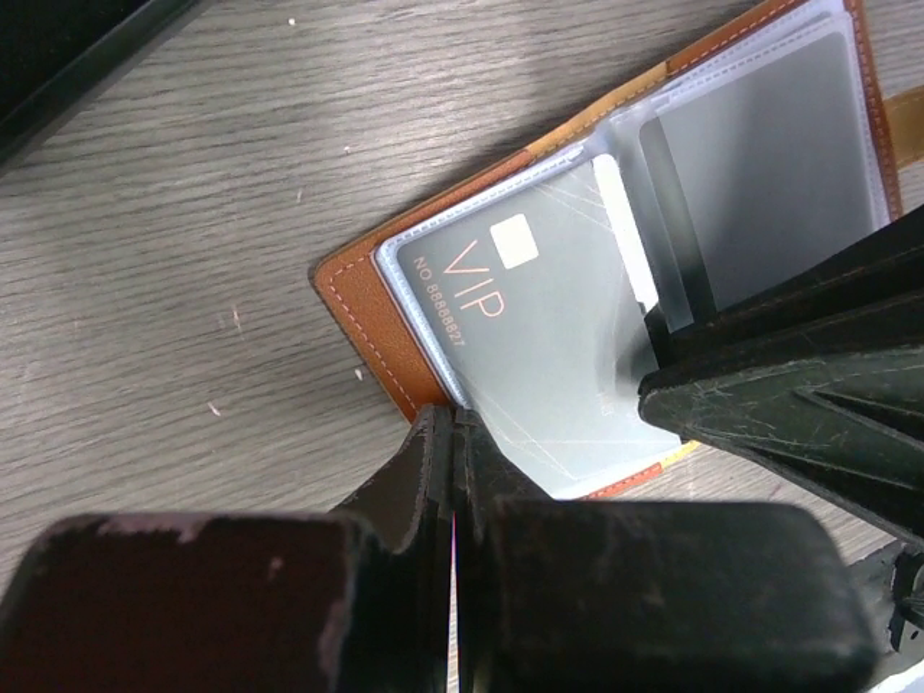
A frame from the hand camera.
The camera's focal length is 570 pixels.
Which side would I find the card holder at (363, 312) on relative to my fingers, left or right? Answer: In this image, the card holder at (363, 312) sits on the gripper's left.
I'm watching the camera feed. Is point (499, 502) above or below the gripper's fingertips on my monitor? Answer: In the frame, point (499, 502) is below the gripper's fingertips.
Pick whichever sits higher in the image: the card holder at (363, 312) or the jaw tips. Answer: The card holder at (363, 312) is higher in the image.
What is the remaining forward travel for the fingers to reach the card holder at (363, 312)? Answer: The remaining forward travel before the fingers are even with the card holder at (363, 312) is 0.5 in.
